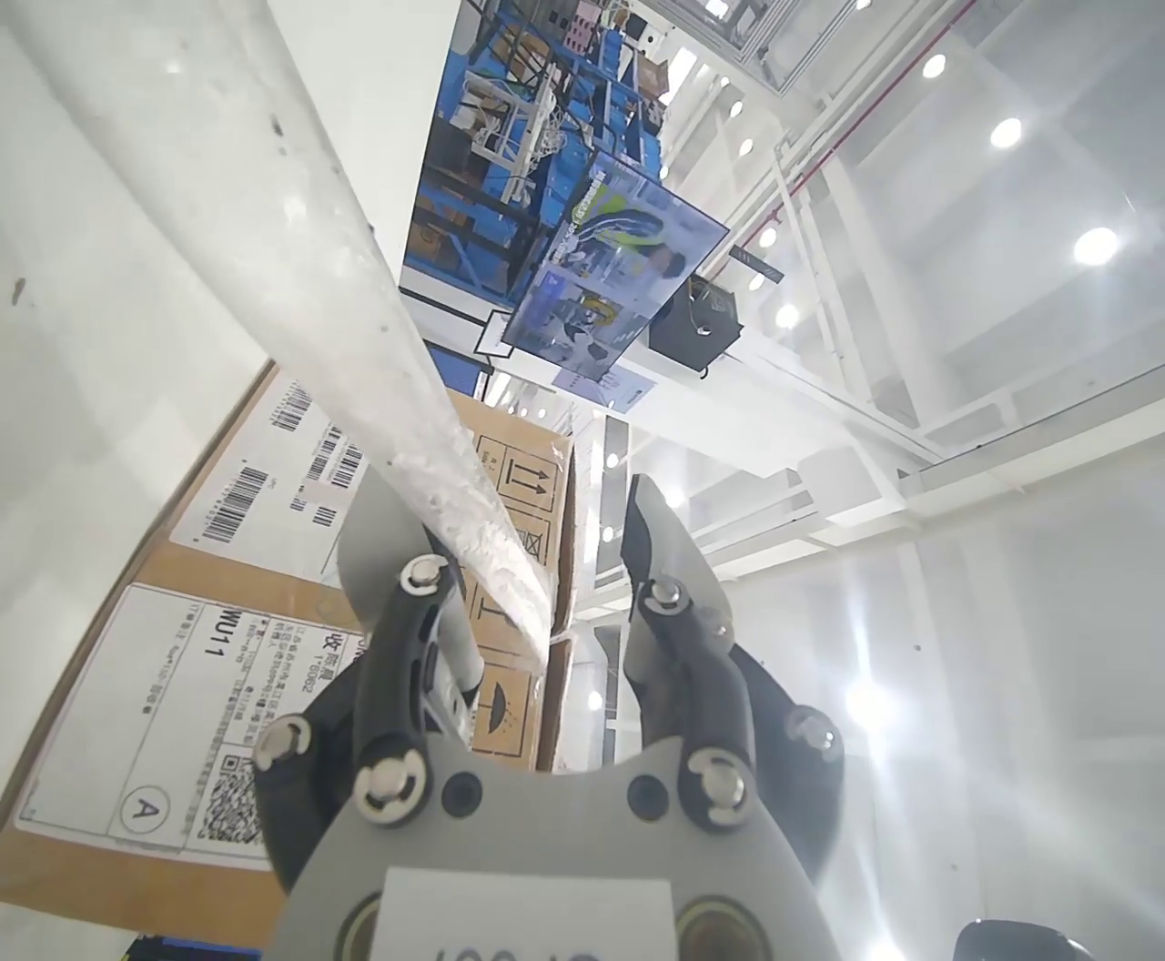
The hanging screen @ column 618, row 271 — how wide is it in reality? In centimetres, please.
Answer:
77.3 cm.
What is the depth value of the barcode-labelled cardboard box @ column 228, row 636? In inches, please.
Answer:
6.1 in.
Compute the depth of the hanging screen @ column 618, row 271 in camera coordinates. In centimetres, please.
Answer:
251.8 cm.
